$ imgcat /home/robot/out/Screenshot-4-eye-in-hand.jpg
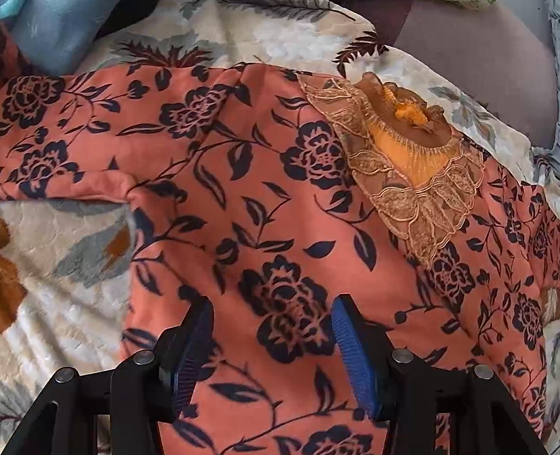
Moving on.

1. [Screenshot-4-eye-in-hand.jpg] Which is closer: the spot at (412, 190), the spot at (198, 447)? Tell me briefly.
The spot at (198, 447) is in front.
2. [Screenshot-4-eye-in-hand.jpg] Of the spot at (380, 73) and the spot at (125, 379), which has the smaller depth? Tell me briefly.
I'd say the spot at (125, 379).
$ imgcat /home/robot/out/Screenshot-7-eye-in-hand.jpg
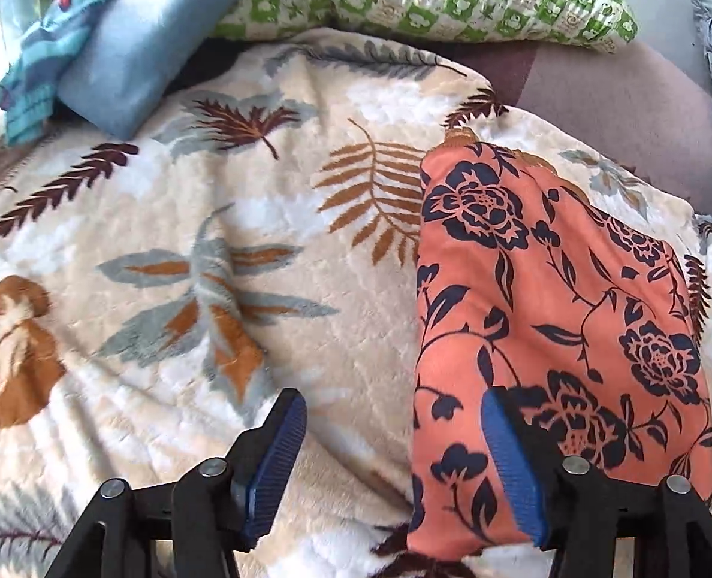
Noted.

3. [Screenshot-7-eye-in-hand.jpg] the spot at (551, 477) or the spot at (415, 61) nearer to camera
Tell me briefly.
the spot at (551, 477)
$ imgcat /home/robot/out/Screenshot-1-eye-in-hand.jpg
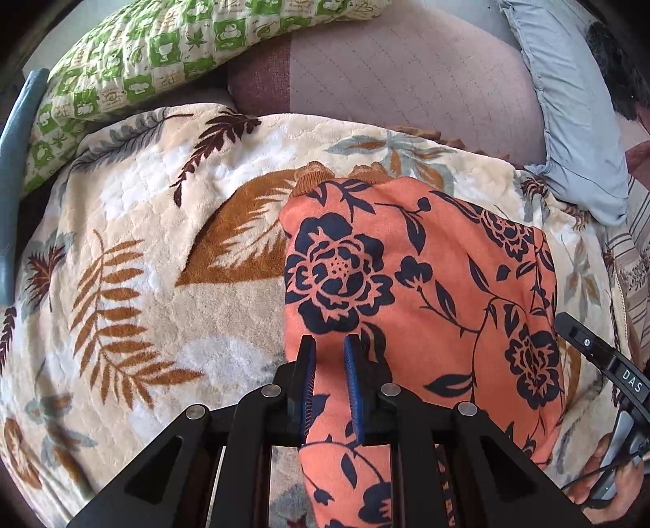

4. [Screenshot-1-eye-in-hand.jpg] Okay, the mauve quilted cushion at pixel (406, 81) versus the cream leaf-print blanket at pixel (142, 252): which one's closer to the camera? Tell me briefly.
The cream leaf-print blanket is in front.
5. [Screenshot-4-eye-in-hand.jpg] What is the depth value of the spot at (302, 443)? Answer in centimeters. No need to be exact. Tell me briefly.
Around 15 cm.
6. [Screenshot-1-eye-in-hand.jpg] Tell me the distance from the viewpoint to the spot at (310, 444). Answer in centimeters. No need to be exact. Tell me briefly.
About 10 cm.
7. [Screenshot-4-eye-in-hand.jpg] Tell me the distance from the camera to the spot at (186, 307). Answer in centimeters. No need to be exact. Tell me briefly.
The spot at (186, 307) sits about 16 cm away.
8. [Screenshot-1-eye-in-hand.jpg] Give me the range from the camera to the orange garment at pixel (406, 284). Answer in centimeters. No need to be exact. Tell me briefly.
It's about 12 cm away.
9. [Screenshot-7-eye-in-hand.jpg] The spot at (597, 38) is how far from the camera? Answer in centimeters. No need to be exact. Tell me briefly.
It's roughly 29 cm from the lens.
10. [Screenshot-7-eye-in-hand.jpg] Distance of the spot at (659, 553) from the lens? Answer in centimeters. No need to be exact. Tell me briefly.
4 cm.
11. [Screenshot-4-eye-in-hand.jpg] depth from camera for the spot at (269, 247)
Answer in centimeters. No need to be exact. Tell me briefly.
Maybe 21 cm.
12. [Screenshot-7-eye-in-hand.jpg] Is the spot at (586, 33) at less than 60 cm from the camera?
yes
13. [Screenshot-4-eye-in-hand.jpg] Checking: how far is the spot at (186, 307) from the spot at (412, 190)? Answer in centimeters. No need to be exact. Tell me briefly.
It comes to 24 cm.
